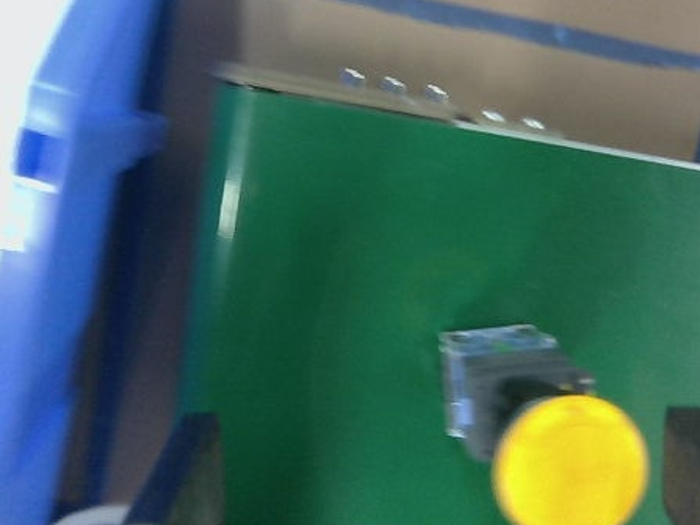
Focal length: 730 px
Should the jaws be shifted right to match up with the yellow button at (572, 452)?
Yes.
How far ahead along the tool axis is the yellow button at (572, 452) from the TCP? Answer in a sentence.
The forward offset of the yellow button at (572, 452) from the gripper's fingertips along the gripper's pointing direction is 0.009 meters.
